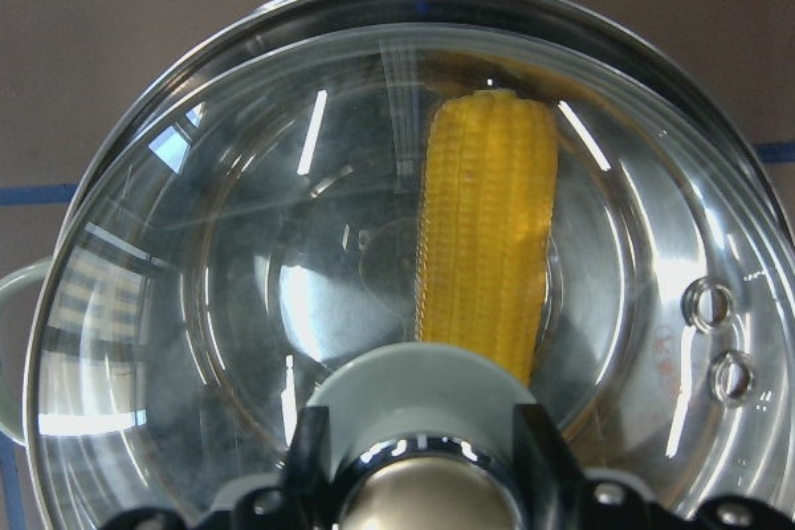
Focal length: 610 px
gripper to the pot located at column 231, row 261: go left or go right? Left
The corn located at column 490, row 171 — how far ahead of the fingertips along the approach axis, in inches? 2.6 inches
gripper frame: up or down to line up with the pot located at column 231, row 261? Up
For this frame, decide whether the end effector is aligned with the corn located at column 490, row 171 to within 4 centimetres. No
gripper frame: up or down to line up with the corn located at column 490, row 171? Up
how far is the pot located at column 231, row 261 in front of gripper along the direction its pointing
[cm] 9.8 centimetres
